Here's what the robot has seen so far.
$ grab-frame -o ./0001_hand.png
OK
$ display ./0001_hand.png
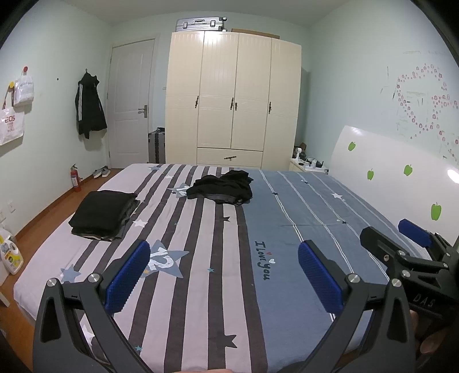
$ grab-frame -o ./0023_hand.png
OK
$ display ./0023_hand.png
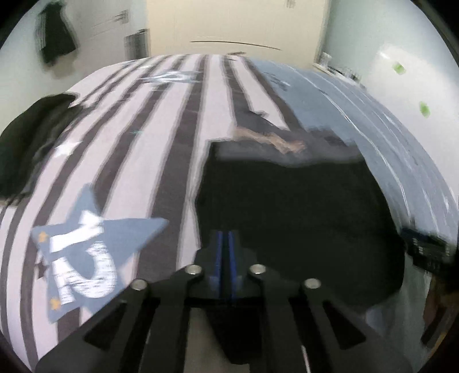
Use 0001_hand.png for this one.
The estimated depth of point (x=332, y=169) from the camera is 1.5 m.
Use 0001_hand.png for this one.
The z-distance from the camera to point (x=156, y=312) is 0.4 m.
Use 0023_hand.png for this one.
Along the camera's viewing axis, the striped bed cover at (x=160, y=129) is 0.3 m out.
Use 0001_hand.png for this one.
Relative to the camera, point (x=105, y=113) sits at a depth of 2.1 m.
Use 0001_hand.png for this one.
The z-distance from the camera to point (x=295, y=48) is 1.5 m.
